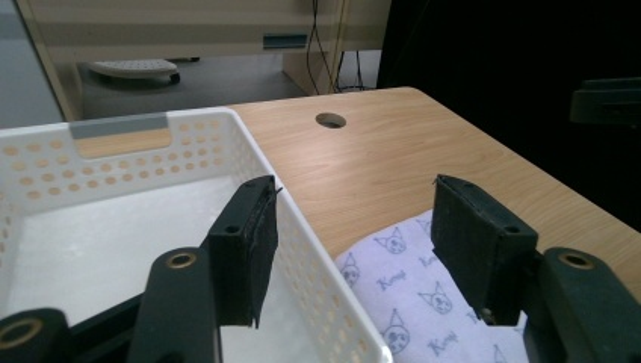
Identify whichever of the spot at (x=472, y=251) and the spot at (x=356, y=20) lies farther from the camera.
Answer:
The spot at (x=356, y=20), I'd say.
Which would the camera see as farther away: the spot at (x=251, y=344) or the spot at (x=147, y=204)?
Answer:
The spot at (x=147, y=204) is deeper.
I need to know if the spot at (x=493, y=207) is closer than 6.7 inches to the camera.
Answer:
yes
Say the depth of the spot at (x=337, y=46). In inches, please. A rough figure will do.
Answer:
It's about 62 inches away.
the depth at the spot at (x=232, y=41)? In inches, please. A rough figure will do.
Answer:
The spot at (x=232, y=41) sits about 54 inches away.
